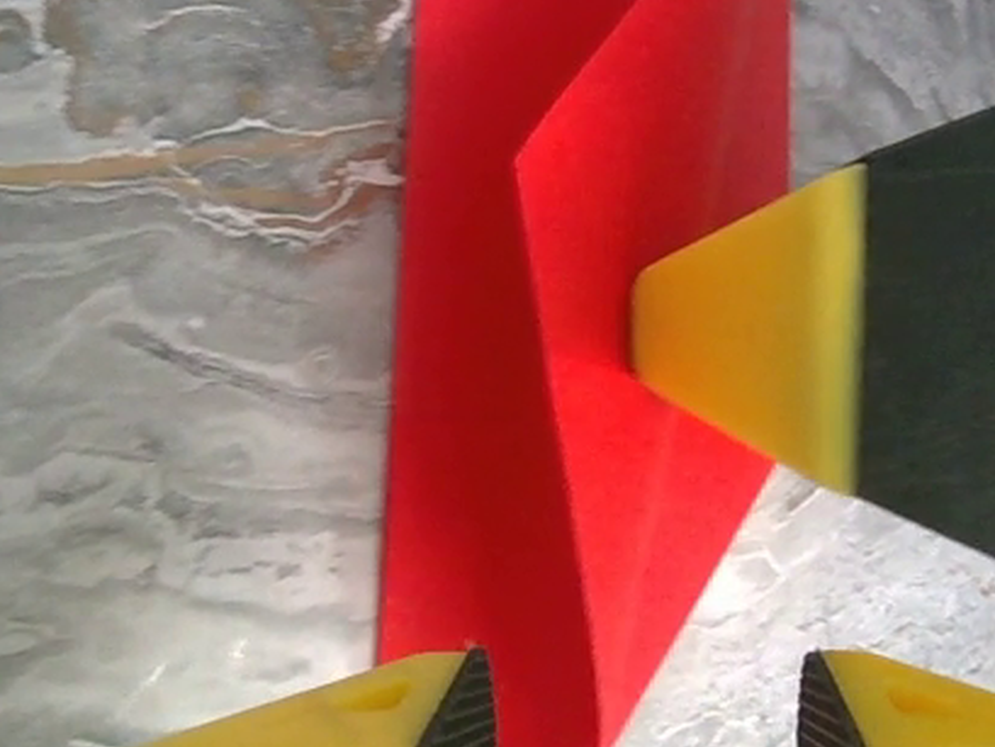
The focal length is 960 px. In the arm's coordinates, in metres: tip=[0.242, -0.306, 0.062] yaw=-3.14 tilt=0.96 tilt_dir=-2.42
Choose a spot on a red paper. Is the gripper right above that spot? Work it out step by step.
Red paper: pixel (602, 81)
Spot straight below the gripper: (376, 640)
Offset right in the image ~ 0.020 m
Offset up in the image ~ 0.077 m
Image right, in the arm's axes = (cos(yaw), sin(yaw)) = (cos(-3.14), sin(-3.14)) = (-1.000, -0.002)
Image up, in the arm's axes = (-sin(yaw), cos(yaw)) = (0.002, -1.000)
Move = offset right * image right + offset up * image up = 0.020 * (-1.000, -0.002) + 0.077 * (0.002, -1.000) = (-0.020, -0.077) m
Goal = tip + move = (0.242, -0.306) + (-0.020, -0.077) = (0.222, -0.383) m
Length of the move = sqrt((-0.020)**2 + (-0.077)**2) = 0.080 m
Lined up (within 0.02 m)? 0.080 >= 0.02, so no
